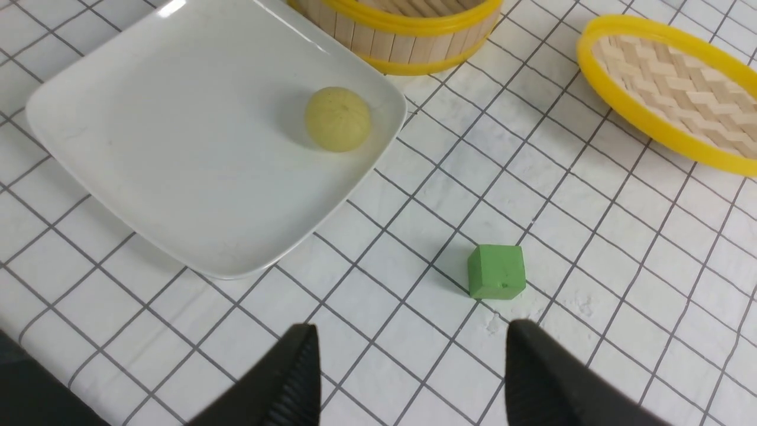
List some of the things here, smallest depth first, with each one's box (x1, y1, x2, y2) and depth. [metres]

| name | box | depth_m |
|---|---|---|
| green cube | [468, 245, 526, 300] | 0.402 |
| yellow-green ball | [305, 87, 371, 152] | 0.431 |
| white square plate | [27, 0, 406, 279] | 0.451 |
| yellow woven basket | [288, 0, 503, 75] | 0.470 |
| yellow basket lid | [577, 15, 757, 176] | 0.533 |

